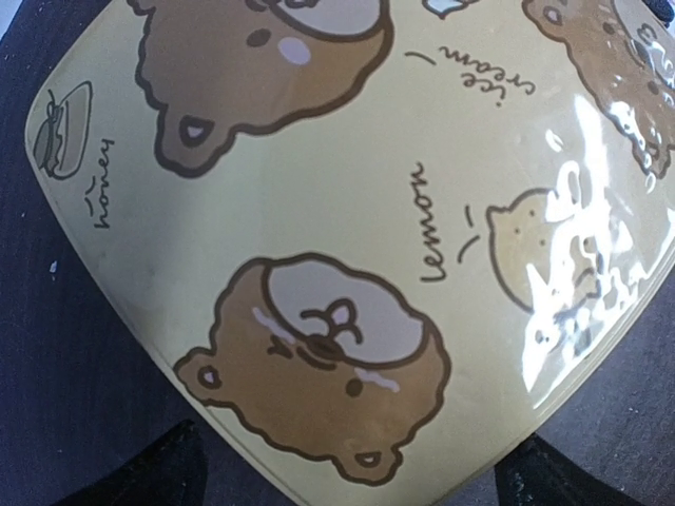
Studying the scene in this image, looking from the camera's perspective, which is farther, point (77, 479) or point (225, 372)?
point (77, 479)

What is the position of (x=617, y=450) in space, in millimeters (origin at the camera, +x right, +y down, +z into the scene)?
(150, 103, 138)

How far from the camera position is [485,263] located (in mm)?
68

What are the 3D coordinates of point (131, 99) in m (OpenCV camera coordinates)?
(-0.056, -0.043, 0.074)

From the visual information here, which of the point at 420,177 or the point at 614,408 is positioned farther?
the point at 614,408

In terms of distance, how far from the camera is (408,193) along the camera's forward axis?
69mm

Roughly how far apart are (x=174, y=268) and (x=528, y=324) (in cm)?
8.0

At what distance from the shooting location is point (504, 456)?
3.02 inches

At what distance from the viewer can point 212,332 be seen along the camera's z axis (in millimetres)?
76

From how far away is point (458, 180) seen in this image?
0.07 meters

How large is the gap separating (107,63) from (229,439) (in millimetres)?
109

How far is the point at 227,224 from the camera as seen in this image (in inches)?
2.90

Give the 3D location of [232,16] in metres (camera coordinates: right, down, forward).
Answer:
(-0.028, -0.062, 0.071)

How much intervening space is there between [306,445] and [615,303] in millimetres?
81

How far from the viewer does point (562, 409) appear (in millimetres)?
140

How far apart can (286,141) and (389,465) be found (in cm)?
7.5

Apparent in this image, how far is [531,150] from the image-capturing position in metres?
0.07

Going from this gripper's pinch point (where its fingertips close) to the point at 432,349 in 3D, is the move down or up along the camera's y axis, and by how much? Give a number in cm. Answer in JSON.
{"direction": "up", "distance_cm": 3.5}

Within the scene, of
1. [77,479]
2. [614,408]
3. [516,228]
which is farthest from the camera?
[77,479]

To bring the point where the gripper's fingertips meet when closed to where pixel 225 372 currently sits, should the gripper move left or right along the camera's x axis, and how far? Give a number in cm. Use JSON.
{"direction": "left", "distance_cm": 2.9}

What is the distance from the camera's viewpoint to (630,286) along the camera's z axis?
6.8 centimetres

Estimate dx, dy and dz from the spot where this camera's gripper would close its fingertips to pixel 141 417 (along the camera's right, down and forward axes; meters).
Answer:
(-0.110, 0.029, 0.062)

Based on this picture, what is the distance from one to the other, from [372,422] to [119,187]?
83mm

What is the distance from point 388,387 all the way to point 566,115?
7.6cm

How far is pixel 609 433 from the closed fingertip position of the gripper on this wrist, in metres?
0.15

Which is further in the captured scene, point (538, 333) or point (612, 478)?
point (612, 478)

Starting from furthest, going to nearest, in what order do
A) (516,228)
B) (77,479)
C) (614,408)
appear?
1. (77,479)
2. (614,408)
3. (516,228)
